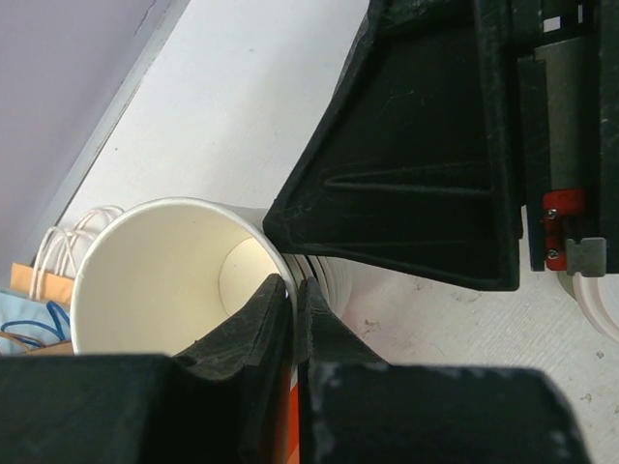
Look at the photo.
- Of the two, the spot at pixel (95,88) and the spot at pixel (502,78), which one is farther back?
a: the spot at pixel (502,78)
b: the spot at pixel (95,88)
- b: the spot at pixel (95,88)
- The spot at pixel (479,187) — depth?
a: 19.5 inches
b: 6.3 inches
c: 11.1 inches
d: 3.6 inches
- d: 3.6 inches
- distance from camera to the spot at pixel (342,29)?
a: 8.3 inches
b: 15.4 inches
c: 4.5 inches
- b: 15.4 inches
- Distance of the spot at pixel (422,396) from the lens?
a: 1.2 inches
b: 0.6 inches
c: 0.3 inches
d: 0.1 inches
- a: 1.2 inches
